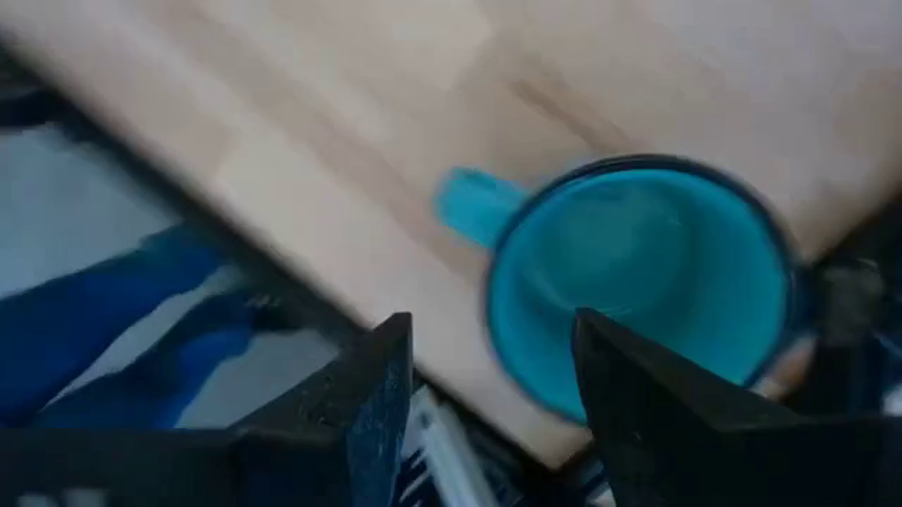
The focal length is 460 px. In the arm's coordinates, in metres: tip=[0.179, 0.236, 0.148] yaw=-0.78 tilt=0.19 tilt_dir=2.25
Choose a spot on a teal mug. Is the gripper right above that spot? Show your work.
Teal mug: pixel (641, 283)
Going straight down, the gripper lands at: (512, 251)
Offset right in the image ≈ 0.067 m
Offset up in the image ≈ -0.045 m
Image right, in the arm's axes = (cos(yaw), sin(yaw)) = (cos(-0.78), sin(-0.78)) = (0.711, -0.703)
Image up, in the arm's axes = (-sin(yaw), cos(yaw)) = (0.703, 0.711)
Move = offset right × image right + offset up × image up = 0.067 × (0.711, -0.703) + (-0.045) × (0.703, 0.711) = (0.016, -0.079) m
Target = tip + move = (0.179, 0.236) + (0.016, -0.079) = (0.195, 0.157) m
Length of the move = √(0.016² + (-0.079)²) = 0.081 m
Lined up (within 0.02 m)? 0.081 ≥ 0.02, so no
